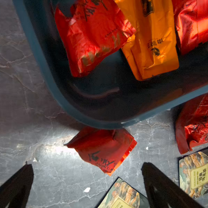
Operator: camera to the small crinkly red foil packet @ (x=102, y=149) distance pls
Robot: Approximately 10.4 centimeters.
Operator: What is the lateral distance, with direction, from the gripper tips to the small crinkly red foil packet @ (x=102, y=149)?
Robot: Looks like 1.3 centimeters to the right.
